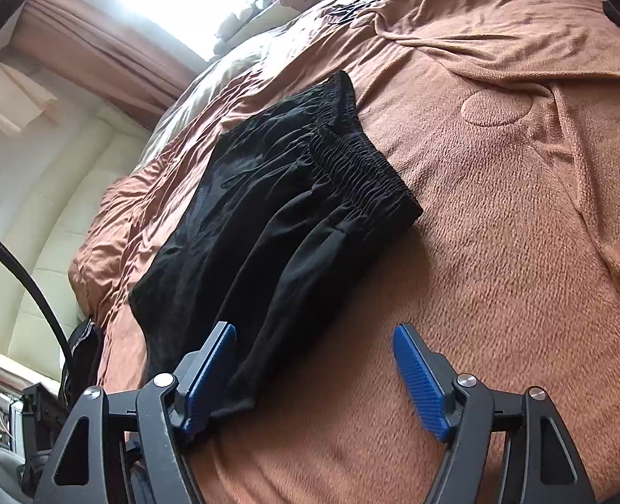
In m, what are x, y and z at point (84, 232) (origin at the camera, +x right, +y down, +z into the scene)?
(-1.183, -0.108, 1.054)

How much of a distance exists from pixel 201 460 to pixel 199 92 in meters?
1.181

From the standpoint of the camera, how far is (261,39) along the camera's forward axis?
924 mm

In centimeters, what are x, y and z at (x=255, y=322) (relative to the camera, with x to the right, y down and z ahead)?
(-3.4, 4.4, 16.5)

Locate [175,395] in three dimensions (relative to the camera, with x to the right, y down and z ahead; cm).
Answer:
(-4.2, 4.4, 6.8)

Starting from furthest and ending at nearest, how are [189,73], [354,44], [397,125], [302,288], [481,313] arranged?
[189,73] → [354,44] → [397,125] → [302,288] → [481,313]

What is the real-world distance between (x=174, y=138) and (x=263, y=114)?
0.759m

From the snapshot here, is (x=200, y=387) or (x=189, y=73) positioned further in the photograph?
(x=189, y=73)

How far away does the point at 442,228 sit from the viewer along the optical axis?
13.2 cm

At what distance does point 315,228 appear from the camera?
0.156 m

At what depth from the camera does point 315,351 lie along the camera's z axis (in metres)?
0.144

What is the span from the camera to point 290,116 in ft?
0.870

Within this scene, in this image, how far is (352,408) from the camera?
0.115m

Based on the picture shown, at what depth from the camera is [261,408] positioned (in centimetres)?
14.6

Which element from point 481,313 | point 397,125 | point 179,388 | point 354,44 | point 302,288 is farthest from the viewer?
point 354,44

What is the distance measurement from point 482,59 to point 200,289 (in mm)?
321

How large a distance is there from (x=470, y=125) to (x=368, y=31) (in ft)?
1.084

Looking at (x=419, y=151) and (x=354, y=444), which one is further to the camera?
(x=419, y=151)

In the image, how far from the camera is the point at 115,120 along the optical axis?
135.1 centimetres

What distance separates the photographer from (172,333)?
9.55 inches

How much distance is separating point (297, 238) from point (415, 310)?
82 mm

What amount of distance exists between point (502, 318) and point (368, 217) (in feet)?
0.264

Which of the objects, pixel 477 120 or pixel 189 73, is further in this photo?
pixel 189 73
